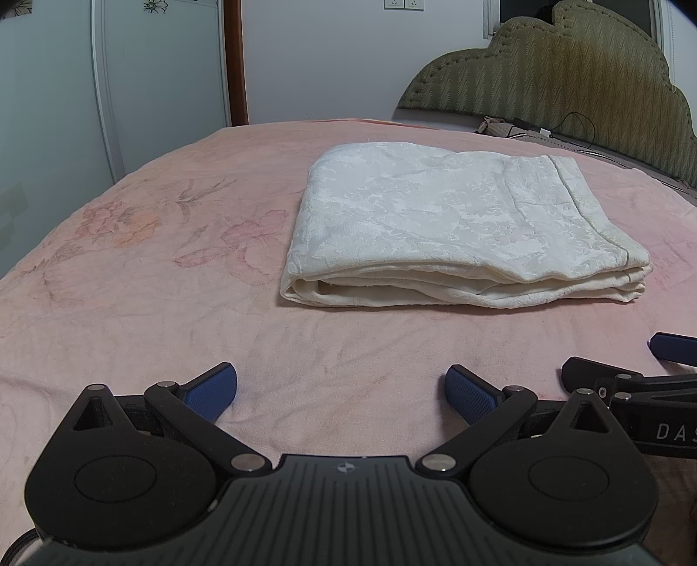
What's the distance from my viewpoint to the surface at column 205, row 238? 24.6 centimetres.
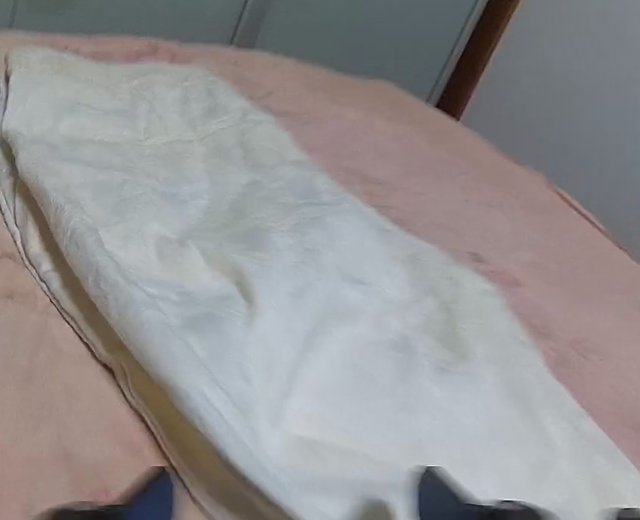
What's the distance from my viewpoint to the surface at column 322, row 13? 122.2 centimetres.
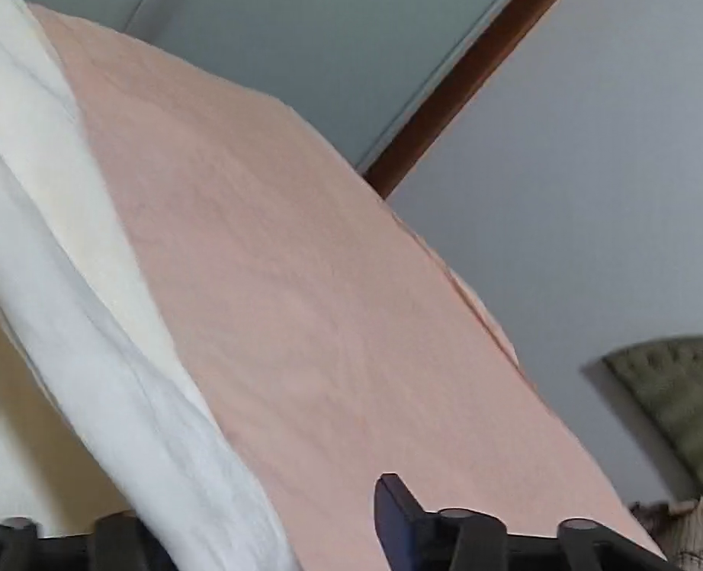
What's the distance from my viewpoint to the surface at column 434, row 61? 134.5 centimetres.
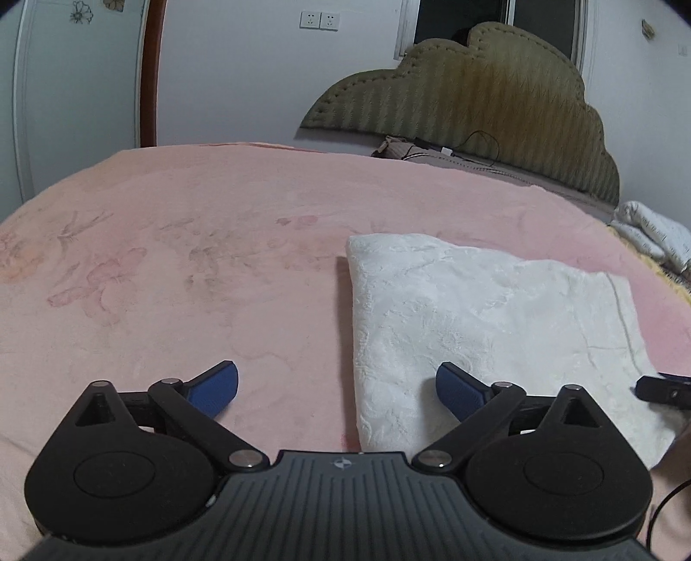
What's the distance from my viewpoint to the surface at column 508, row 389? 9.3 centimetres.
